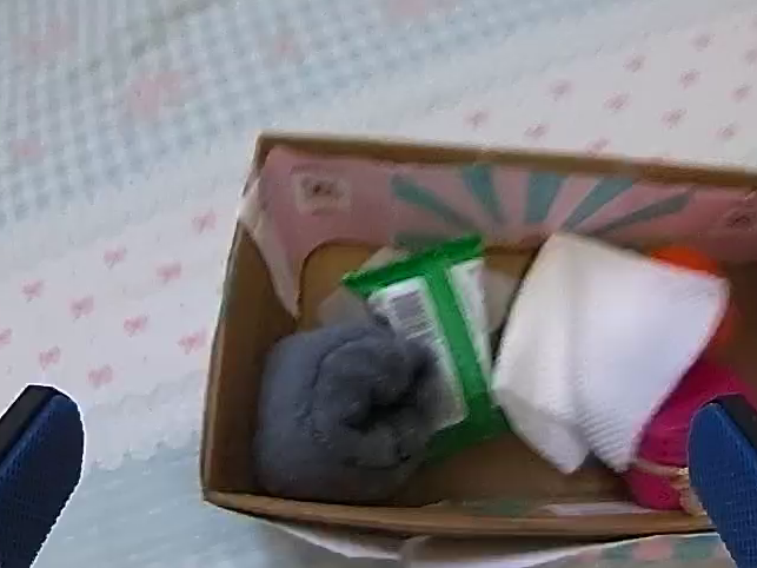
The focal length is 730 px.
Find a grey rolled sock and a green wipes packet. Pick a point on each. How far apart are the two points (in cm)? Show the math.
Grey rolled sock: at (347, 413), depth ≈ 29.8 cm
Green wipes packet: at (436, 312), depth ≈ 35.3 cm
Offset across the image ≈ 5.3 cm
Depth offset = 35.3 − 29.8 = 5.5 cm
Total distance = √(offset across the image² + depth offset²) = √(5.3² + 5.5²) = 7.6 cm
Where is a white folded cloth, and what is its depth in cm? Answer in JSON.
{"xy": [606, 348], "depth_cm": 33.7}
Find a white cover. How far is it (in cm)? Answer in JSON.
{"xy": [35, 130], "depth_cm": 47.3}
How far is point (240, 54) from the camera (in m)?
0.492
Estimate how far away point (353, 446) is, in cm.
29.6
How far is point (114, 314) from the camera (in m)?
0.411
